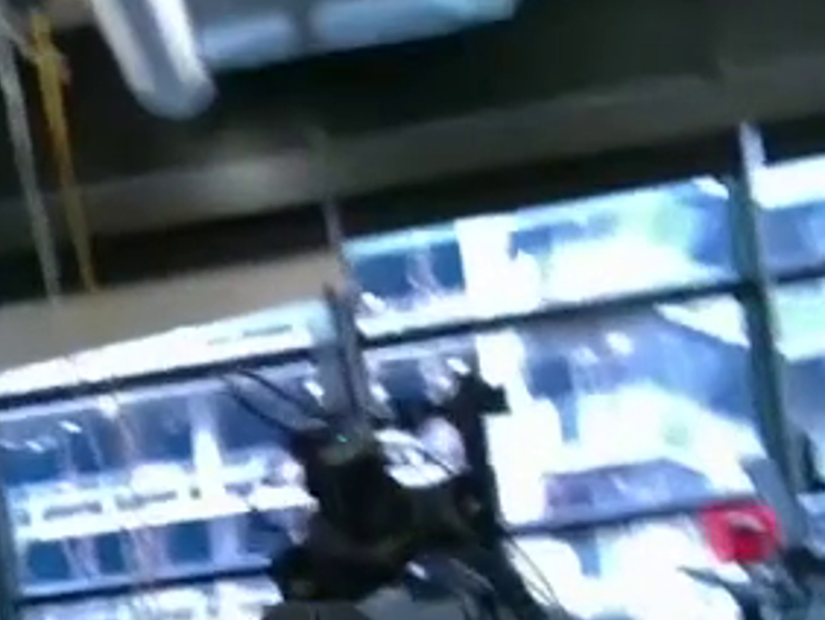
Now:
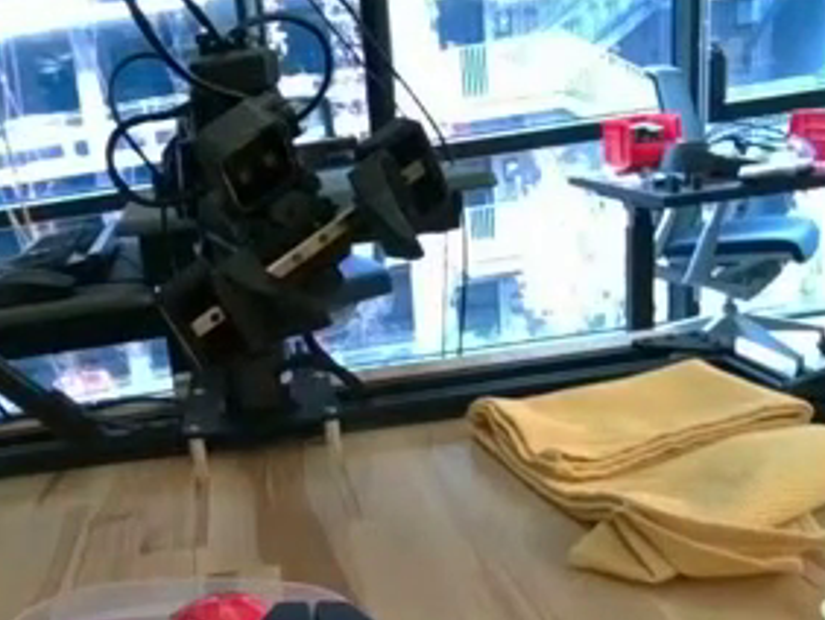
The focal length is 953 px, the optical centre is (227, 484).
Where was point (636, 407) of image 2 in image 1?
out of view
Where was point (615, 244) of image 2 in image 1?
out of view
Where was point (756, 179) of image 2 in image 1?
out of view
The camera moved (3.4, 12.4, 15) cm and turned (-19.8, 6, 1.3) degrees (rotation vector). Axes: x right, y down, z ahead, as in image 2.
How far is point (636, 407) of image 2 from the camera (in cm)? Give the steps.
Same point in image 1: out of view, so can't triangulate
Depth by eye ≈ 68.2 cm
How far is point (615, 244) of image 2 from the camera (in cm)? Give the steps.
Same point in image 1: out of view, so can't triangulate
Depth by eye ≈ 352.4 cm
